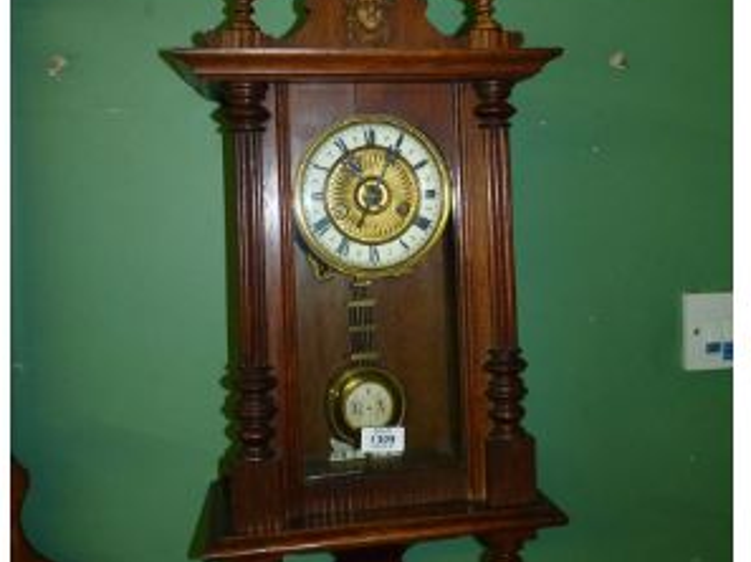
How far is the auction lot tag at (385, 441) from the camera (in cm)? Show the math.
Edges: (359, 443), (405, 440)
Real size ~ 5.2 cm
Size in the image = sqrt((405 - 359)**2 + (443 - 440)**2) = 46 px
Focal length ~ 650 px
Distance from the camera = focal length * real size / size in the image = 650 * 5.2 / 46 = 73.5 cm
